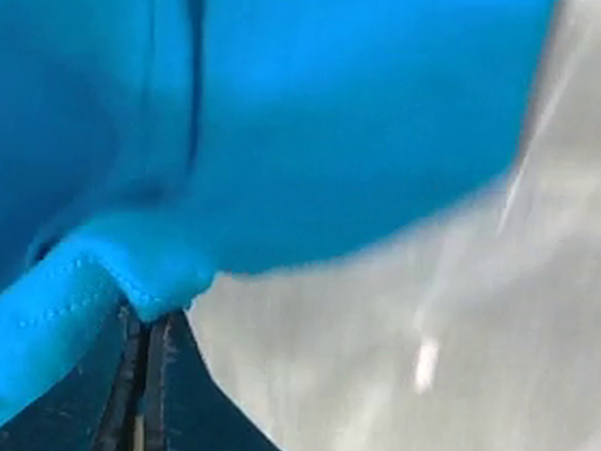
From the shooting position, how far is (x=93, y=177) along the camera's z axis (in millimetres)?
228

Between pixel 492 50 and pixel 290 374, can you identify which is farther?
pixel 290 374

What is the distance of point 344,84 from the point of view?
0.207 metres

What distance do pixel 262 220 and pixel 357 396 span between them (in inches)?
2.42

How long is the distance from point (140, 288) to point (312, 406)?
0.427ft

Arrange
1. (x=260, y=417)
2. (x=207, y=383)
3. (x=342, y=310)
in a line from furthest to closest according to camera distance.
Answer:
(x=260, y=417), (x=342, y=310), (x=207, y=383)

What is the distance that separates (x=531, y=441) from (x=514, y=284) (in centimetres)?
4.5

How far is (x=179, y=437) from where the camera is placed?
3.41 inches

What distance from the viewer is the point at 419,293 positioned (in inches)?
8.90

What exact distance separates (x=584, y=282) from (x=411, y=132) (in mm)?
53

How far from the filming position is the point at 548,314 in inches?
8.42

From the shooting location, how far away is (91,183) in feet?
0.744

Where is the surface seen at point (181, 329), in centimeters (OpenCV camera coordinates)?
(-1.9, 1.6, 13.0)

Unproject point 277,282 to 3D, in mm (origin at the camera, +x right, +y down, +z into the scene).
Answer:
(-7, 16, 244)

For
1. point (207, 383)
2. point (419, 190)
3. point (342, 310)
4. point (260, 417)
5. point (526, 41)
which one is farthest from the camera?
point (260, 417)

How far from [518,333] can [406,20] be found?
0.082 meters

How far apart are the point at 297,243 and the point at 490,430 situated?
71 millimetres

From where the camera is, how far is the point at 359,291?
0.233 metres

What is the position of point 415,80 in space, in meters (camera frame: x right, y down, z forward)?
(0.026, -0.034, 0.201)

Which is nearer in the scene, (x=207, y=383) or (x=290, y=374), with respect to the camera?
(x=207, y=383)

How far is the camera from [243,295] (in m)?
0.250

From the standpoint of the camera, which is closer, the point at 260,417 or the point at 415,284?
the point at 415,284

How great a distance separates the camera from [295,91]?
212 millimetres
